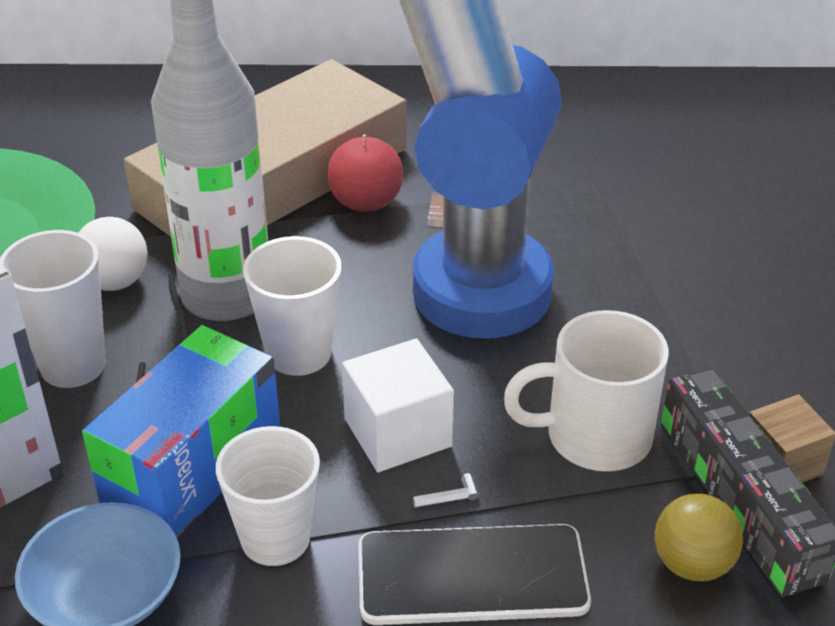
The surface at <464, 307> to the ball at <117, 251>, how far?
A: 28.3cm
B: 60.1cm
A
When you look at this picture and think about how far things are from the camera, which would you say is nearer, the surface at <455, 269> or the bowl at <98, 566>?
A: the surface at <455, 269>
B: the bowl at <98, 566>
B
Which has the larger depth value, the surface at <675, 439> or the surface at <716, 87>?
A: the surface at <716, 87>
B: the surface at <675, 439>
A
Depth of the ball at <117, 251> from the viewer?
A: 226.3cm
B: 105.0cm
B
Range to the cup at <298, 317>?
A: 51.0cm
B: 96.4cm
B
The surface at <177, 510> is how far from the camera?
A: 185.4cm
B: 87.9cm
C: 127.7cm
B
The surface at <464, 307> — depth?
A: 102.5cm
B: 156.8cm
A
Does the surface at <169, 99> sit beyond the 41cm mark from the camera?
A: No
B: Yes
B
